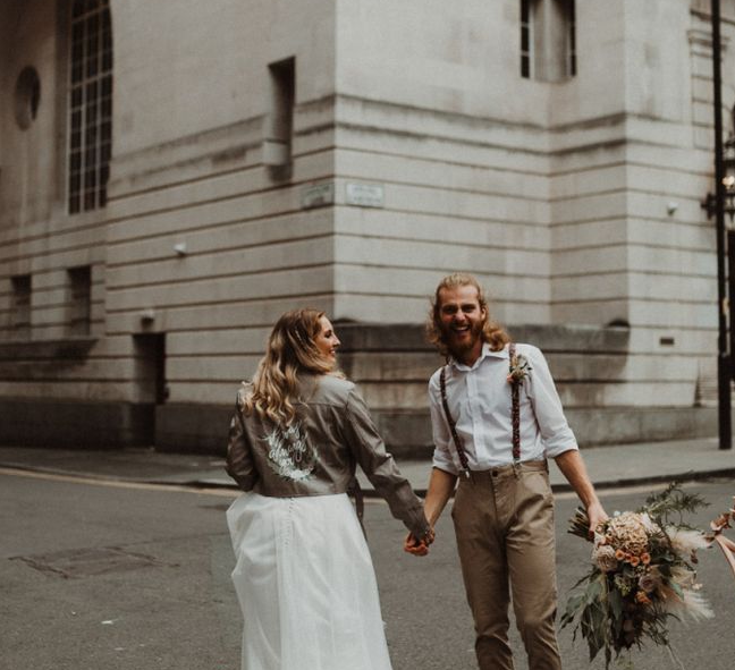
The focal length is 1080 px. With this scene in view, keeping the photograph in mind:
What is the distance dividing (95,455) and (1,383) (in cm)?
702

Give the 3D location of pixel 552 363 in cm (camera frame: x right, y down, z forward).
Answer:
(328, 50, 1920)

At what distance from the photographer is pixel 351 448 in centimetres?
429

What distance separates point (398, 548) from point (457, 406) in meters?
5.52

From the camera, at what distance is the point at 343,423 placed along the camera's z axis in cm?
423

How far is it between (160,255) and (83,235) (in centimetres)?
591

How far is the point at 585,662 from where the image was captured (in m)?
6.05

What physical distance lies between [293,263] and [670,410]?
781 centimetres

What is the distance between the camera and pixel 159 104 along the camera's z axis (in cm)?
2288

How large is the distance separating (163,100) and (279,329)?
19.5 meters

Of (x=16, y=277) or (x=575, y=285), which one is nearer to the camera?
(x=575, y=285)

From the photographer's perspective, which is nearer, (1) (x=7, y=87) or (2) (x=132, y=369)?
(2) (x=132, y=369)

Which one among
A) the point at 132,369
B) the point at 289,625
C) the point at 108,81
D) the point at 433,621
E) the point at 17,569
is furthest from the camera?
the point at 108,81

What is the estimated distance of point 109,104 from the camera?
27.3 meters

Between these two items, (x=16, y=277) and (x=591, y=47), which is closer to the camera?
(x=591, y=47)

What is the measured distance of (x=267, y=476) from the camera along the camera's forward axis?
4.24 meters

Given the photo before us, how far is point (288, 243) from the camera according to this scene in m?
19.6

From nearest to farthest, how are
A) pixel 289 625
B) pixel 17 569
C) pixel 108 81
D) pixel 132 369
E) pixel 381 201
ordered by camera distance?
pixel 289 625 → pixel 17 569 → pixel 381 201 → pixel 132 369 → pixel 108 81

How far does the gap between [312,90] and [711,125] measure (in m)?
8.49

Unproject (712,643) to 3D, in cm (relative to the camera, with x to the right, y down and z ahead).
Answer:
(202, 180, 634)

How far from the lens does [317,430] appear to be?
4200mm

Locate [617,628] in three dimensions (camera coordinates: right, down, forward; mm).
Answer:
(890, 1045, 3852)

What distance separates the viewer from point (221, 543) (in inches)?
399
